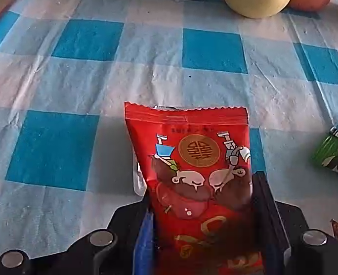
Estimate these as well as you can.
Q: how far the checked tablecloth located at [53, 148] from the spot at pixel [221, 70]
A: 5.7 inches
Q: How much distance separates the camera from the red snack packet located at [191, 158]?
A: 4.4 inches
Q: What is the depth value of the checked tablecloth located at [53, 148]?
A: 7.4 inches
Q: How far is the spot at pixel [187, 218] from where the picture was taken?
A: 4.1 inches
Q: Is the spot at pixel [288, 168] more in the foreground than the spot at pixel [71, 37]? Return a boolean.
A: true
